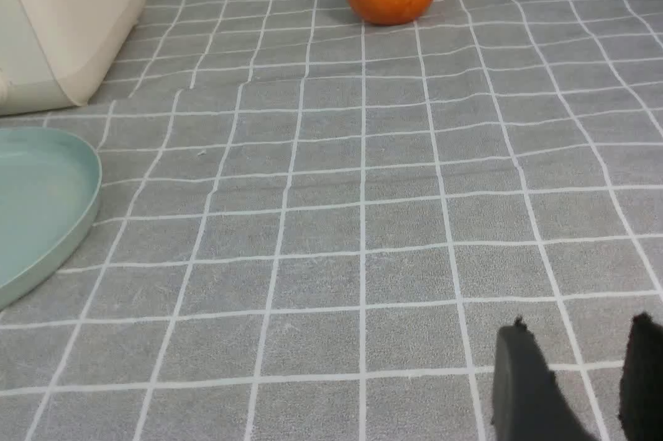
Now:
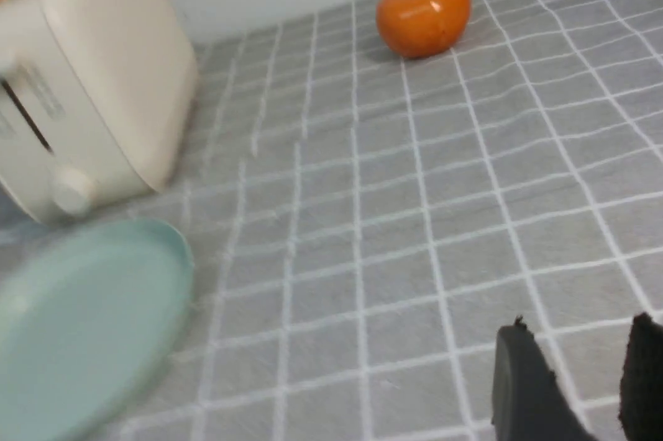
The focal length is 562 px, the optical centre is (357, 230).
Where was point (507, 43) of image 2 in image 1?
[469, 25]
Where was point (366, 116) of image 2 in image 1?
[318, 72]
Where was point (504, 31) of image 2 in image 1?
[468, 14]
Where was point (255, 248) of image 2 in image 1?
[176, 179]
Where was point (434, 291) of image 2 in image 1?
[356, 247]
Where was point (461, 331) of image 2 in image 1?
[376, 288]
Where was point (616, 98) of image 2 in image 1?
[564, 95]
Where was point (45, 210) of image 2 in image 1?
out of view
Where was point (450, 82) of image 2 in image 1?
[408, 54]
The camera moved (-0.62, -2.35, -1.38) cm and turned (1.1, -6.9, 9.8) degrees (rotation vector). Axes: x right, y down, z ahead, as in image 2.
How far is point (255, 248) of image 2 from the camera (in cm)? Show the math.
Same point in image 1: (176, 179)
Lens distortion: small
Without the rotation = (176, 179) rotated by (-1.1, 6.9, -9.8) degrees = (243, 216)
Shift in y = 216 - 248 = -32 px
Pixels from centre = 216 - 230 = -14 px
Depth = (focal length · move down - pixels from centre · move ahead) / shift = (562 · (-2.35) - (-14) · (-1.38)) / (-32) = (-1320.7 - 19.32) / (-32) = -1340.02 / (-32) = 41.9 cm
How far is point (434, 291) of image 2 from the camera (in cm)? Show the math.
Same point in image 1: (356, 247)
Lens distortion: small
Without the rotation = (356, 247) rotated by (-1.1, 6.9, -9.8) degrees = (428, 252)
Shift in y = 252 - 291 = -39 px
Pixels from centre = 252 - 230 = 22 px
Depth = (focal length · move down - pixels from centre · move ahead) / shift = (562 · (-2.35) - 22 · (-1.38)) / (-39) = (-1320.7 - (-30.36)) / (-39) = -1290.34 / (-39) = 33.1 cm
